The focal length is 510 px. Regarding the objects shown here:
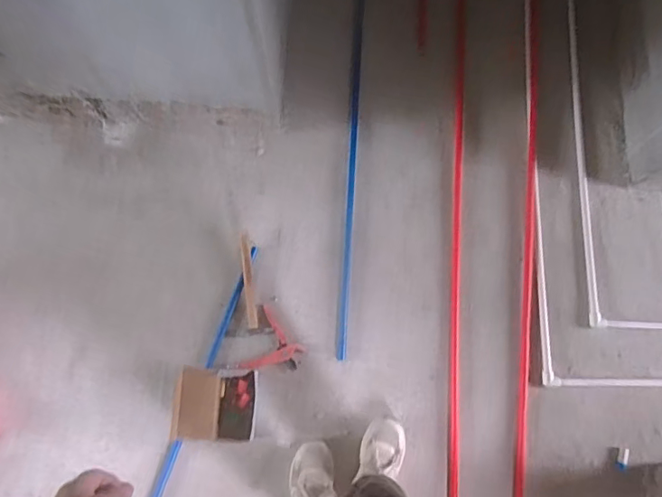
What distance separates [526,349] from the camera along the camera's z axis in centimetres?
140.5

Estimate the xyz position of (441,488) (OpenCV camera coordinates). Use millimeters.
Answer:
(293, 637, 1333)

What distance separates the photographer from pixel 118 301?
1469 millimetres

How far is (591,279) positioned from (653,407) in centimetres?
37.7

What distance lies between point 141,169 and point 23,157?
0.371m

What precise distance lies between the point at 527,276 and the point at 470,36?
0.782m

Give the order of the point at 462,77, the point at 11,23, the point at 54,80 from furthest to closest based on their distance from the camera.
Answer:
1. the point at 462,77
2. the point at 54,80
3. the point at 11,23

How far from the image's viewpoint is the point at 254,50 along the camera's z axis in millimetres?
1202

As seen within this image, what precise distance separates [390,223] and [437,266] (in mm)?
186

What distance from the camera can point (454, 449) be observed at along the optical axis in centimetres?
135.3

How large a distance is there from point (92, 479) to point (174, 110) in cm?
117.2

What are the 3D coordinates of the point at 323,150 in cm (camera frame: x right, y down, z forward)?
(-2.2, -30.4, 157.0)

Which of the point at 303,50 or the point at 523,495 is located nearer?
the point at 523,495

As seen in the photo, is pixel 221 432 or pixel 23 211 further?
pixel 23 211

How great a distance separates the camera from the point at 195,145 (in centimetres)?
157.5

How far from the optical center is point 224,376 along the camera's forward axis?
135.1cm

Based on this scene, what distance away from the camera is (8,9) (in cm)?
123.3

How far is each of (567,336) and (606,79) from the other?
2.894ft

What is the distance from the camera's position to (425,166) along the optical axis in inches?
60.20

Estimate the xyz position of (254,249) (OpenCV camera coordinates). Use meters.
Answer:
(-0.226, 0.004, 1.490)

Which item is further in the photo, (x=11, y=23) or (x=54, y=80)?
(x=54, y=80)

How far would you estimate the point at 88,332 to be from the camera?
1436mm

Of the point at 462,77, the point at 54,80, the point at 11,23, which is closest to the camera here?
the point at 11,23
